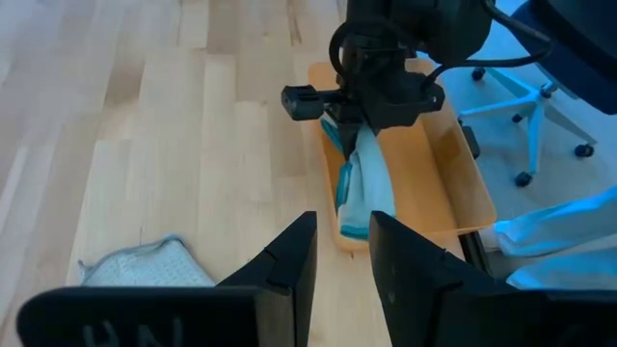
Which sits further from the lens, point (480, 280) or point (170, 282)? Answer in JSON.
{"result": "point (170, 282)"}
whats closer to the camera point (195, 86) or point (534, 162)
Answer in JSON.
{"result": "point (195, 86)"}
So how far is point (106, 22) from point (480, 280)? Use centimetres. Answer in JSON.
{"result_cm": 67.1}
Could you work out the distance between point (480, 77) and point (456, 239)? Use centimetres. Answer in JSON.
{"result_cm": 170.1}
Depth to point (456, 239), please. Use centimetres. Answer in JSON.
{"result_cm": 41.3}
How far from the camera would you say point (480, 77) is? Use centimetres. Answer in JSON.
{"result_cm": 177.7}
Quick one: depth of point (106, 22)? Use centimetres. Answer in JSON.
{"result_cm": 53.1}
What's the distance between point (534, 162) and point (195, 86)? Use centimetres. Answer in JSON.
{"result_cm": 149.7}
